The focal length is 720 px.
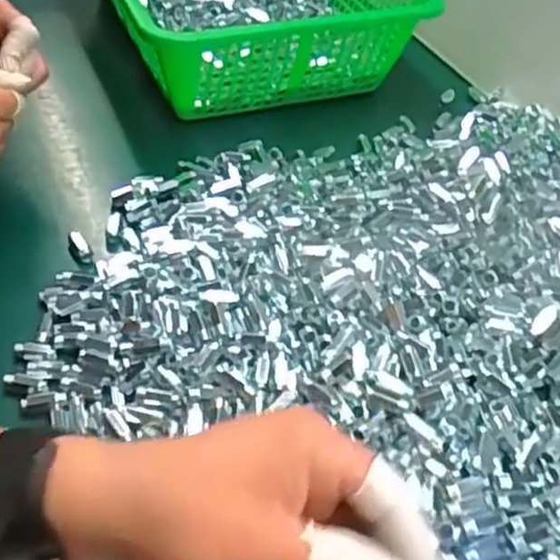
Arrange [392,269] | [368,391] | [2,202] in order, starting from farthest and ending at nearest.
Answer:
[2,202] > [392,269] > [368,391]

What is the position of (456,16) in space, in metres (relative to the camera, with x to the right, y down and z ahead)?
(0.204, -0.304, 0.818)

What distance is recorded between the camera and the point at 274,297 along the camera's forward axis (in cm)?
51.0

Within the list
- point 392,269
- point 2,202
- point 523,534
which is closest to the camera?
point 523,534

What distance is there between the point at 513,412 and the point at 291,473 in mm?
236

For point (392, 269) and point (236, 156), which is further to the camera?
point (236, 156)

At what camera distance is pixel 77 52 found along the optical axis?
77.4 centimetres

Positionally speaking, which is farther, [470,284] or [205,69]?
[205,69]

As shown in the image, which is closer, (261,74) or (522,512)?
(522,512)

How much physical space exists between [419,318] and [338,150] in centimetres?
21.6

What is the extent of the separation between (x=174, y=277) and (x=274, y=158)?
0.583 feet

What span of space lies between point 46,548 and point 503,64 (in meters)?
0.67

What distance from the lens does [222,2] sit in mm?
745

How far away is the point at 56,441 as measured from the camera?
0.31 m

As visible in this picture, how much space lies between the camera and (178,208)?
0.58 m

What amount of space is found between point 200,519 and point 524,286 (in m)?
0.37

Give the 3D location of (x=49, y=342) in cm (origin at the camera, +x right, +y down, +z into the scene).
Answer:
(-15.6, 4.2, 48.9)

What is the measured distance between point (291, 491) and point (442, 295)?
0.29 m

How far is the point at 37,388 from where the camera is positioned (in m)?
0.47

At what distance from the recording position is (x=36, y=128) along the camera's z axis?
2.279 feet

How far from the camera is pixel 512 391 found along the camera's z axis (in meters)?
0.48

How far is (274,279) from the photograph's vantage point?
524 mm

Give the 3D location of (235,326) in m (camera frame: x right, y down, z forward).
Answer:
(-0.029, 0.031, 0.480)
